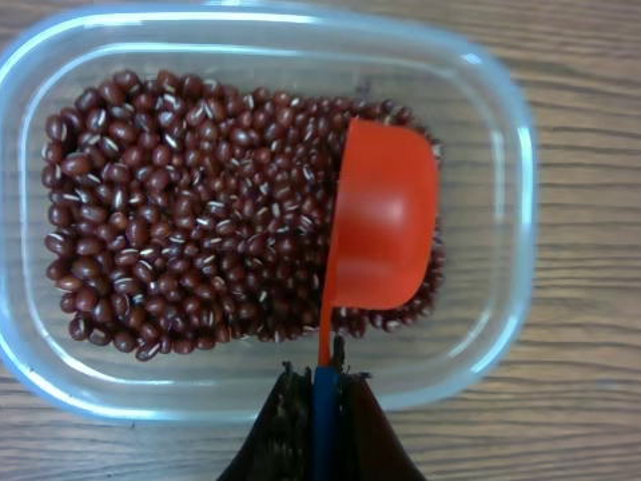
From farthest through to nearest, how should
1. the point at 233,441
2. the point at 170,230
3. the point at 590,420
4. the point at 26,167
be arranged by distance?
the point at 590,420 → the point at 233,441 → the point at 26,167 → the point at 170,230

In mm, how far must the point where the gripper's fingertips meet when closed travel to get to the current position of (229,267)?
70

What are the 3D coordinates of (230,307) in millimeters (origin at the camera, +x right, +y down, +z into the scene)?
(-31, 23, 152)

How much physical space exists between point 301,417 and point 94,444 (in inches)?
6.68

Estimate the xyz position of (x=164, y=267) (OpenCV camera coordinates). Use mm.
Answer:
(-52, 9, 149)

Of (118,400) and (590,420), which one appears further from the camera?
(590,420)

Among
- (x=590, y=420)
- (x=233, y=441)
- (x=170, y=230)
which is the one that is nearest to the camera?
(x=170, y=230)

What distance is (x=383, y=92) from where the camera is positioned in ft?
0.647

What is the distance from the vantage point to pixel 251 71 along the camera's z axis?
18.5 centimetres

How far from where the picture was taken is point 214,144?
0.490 ft

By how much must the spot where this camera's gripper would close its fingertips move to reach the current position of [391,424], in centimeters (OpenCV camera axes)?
(3.2, 5.7, 11.9)

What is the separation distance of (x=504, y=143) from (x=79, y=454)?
9.56 inches

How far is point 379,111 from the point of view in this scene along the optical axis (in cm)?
16.5

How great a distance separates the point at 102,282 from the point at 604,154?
236mm

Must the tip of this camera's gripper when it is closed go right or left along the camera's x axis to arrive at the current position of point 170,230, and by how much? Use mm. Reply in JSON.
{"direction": "left", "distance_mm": 54}

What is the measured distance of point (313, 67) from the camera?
0.191 metres

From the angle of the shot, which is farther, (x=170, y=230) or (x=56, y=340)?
(x=56, y=340)

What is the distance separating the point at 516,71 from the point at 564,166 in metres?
0.053

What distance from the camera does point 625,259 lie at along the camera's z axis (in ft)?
0.733

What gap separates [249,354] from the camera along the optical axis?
20.1cm

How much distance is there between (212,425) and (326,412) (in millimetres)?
147

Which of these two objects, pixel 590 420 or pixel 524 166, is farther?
pixel 590 420

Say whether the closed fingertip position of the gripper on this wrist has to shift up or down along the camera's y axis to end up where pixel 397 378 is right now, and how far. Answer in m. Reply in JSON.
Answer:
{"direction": "down", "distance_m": 0.033}

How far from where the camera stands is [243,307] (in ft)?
0.509

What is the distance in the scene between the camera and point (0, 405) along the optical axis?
0.189 m

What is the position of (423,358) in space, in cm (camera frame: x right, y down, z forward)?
(5.2, 5.9, 21.3)

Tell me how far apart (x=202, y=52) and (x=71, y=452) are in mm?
182
